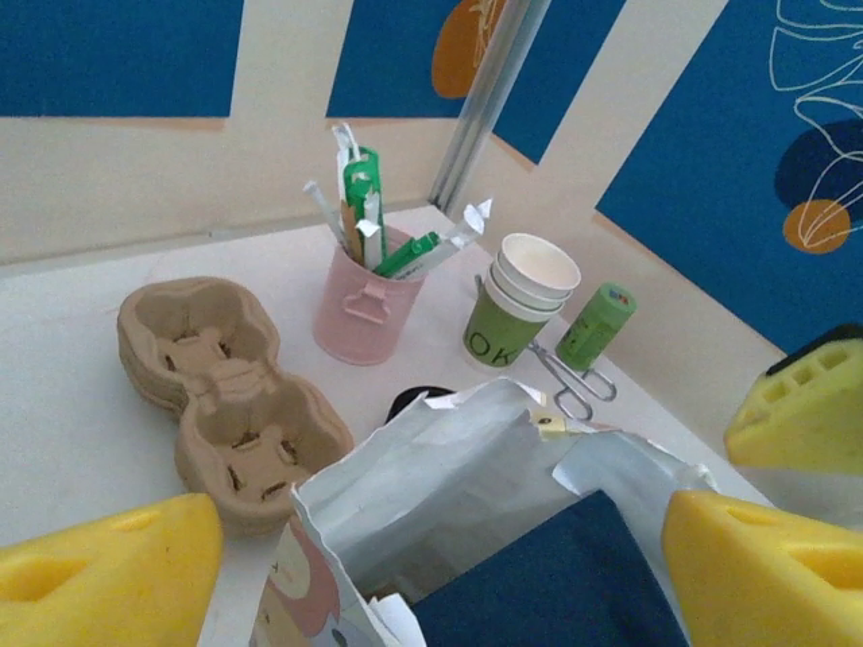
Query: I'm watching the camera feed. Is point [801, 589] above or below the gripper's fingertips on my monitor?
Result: Below.
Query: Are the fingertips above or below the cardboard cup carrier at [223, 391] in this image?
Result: Below.
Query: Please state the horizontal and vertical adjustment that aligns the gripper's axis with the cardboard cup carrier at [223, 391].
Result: 0.151 metres to the left, 0.133 metres down.
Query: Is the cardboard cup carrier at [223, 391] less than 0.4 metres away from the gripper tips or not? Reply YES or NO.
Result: YES.
